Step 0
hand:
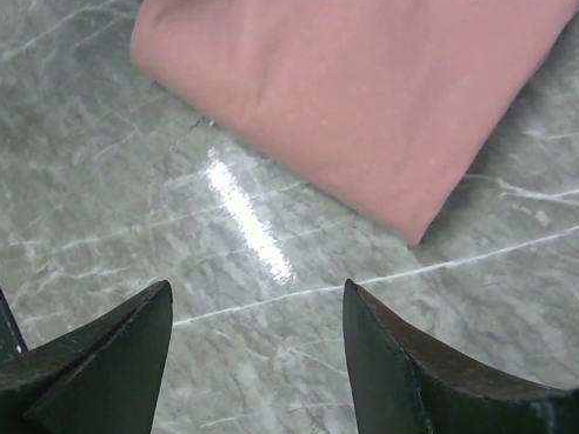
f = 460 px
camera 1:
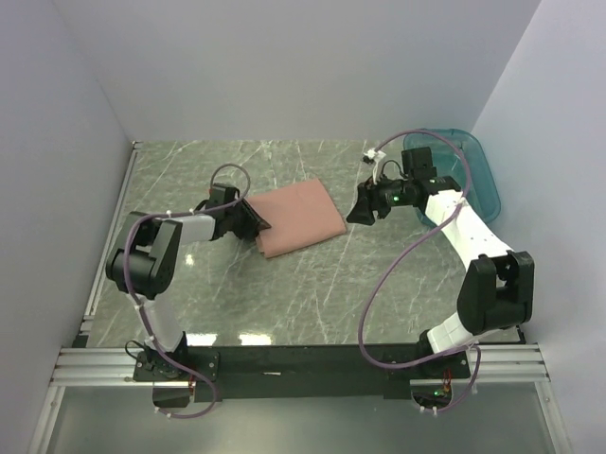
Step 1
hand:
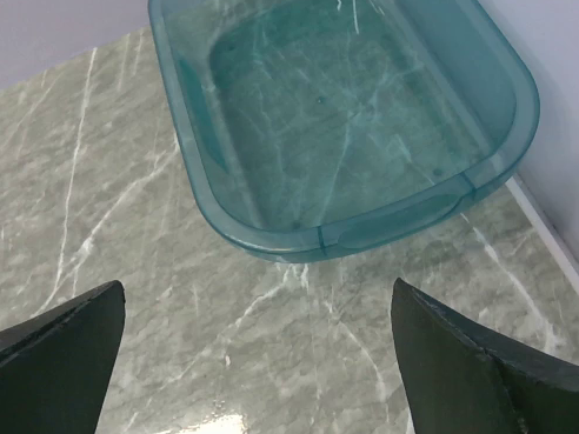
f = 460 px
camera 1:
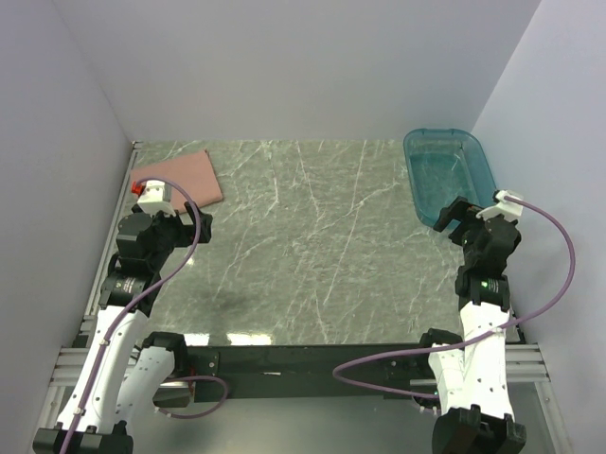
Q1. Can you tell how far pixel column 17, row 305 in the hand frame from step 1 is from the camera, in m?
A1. 0.424 m

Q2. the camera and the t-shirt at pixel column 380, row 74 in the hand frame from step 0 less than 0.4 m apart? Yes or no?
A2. yes

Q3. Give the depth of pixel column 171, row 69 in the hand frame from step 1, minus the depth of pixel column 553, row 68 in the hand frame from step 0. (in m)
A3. 0.125 m

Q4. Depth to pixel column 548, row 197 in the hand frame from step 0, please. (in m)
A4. 0.271 m

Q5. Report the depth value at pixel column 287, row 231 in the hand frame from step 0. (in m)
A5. 0.322 m

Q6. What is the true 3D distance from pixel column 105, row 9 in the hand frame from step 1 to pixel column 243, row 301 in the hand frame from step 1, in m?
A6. 0.389 m

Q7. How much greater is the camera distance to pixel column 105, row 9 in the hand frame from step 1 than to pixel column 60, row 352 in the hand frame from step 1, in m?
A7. 0.434 m

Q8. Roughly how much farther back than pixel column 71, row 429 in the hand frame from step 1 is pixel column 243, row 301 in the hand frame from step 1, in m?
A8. 0.275 m

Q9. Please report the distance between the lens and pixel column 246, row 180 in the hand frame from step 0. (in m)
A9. 0.336 m

